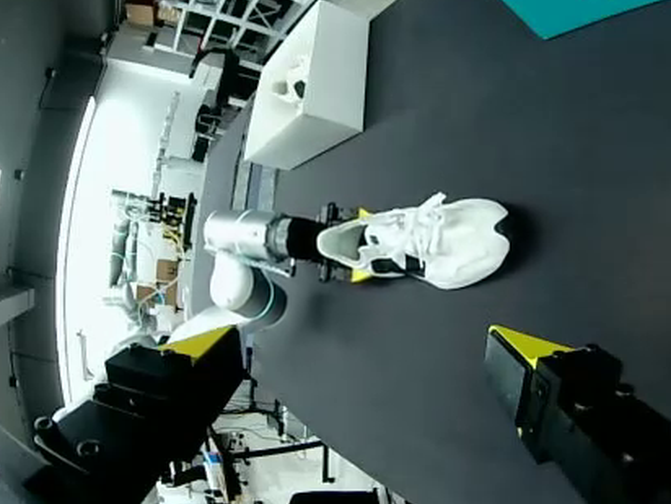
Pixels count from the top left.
Q1. Need the farther of pixel (502, 22) and pixel (593, 260) from the camera.
A: pixel (502, 22)
B: pixel (593, 260)
A1. A

Q2. how far apart pixel (381, 198) and pixel (238, 41)
A: 220.6 cm
B: 107.1 cm
C: 454.4 cm
D: 936.0 cm
A2. C

Q3. Kindly provide the distance between pixel (601, 49) and pixel (435, 74).
A: 261.6 cm
B: 29.0 cm
C: 125.7 cm
D: 60.4 cm
A3. B

Q4. Pixel (435, 74) or pixel (381, 198): which one is nearer the camera?
A: pixel (381, 198)
B: pixel (435, 74)
A4. B

Q5. Is pixel (427, 483) more than 27 cm from where the picture was taken?
A: No
B: Yes
A5. B

Q6. Does pixel (601, 49) appear closer to the camera than pixel (238, 41) in this picture?
A: Yes
B: No
A6. A

